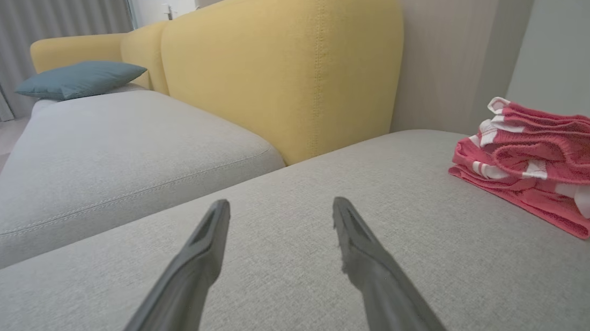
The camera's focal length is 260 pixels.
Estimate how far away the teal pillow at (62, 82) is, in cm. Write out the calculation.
Real size ≈ 66.5 cm
Edge pixels: (15, 90), (146, 69)
Size in the image = √((146 − 15)² + (90 − 69)²) = 133 px
Distance = focal length × real size / size in the image = 260 × 66.5 / 133 = 130.0 cm
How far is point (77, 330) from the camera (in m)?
0.170
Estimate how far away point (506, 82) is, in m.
0.656
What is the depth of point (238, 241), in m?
0.242
